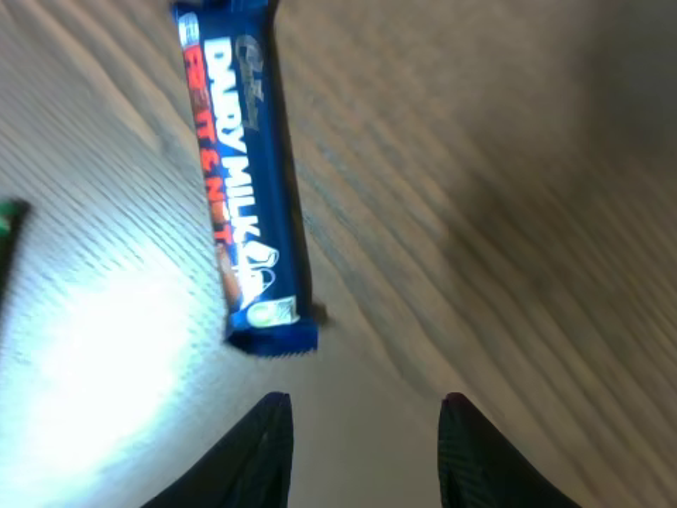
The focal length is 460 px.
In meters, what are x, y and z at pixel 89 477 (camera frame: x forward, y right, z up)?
(0.210, -0.112, -0.101)

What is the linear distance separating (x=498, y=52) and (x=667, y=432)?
188 millimetres

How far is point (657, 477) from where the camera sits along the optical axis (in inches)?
8.11

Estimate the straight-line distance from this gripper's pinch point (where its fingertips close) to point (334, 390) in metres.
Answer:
0.111

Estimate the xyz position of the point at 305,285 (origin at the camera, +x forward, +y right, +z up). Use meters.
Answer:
(0.195, -0.014, -0.013)

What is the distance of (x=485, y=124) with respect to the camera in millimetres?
187

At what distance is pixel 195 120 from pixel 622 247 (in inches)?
7.33

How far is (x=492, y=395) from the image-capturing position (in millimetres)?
202

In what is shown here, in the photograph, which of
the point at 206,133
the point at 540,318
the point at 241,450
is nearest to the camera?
the point at 241,450

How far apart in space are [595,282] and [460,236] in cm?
6.4

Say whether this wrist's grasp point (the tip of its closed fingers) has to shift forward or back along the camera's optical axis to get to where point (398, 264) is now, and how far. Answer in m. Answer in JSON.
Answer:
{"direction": "forward", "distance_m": 0.100}

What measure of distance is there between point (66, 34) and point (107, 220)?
7.5cm

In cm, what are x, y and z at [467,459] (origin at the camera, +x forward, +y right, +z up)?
(7.0, 2.0, -3.2)

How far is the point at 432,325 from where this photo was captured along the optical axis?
19.9 centimetres

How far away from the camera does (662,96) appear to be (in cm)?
18.4

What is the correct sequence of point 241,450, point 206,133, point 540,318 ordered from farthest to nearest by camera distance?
point 540,318
point 206,133
point 241,450

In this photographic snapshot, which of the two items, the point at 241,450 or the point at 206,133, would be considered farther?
the point at 206,133

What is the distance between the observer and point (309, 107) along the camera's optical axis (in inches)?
7.39

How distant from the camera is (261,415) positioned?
0.267 feet

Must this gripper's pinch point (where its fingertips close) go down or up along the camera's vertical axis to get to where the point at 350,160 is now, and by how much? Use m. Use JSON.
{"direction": "up", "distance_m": 0.073}

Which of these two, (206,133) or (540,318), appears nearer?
(206,133)

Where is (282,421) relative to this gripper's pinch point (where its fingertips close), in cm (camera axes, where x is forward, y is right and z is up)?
(-0.6, -1.5, 0.2)

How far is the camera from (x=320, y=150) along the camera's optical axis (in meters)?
0.190

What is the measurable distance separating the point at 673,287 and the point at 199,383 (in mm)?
214

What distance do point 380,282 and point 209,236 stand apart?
0.245ft

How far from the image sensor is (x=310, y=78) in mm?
186

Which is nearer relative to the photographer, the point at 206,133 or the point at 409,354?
the point at 206,133
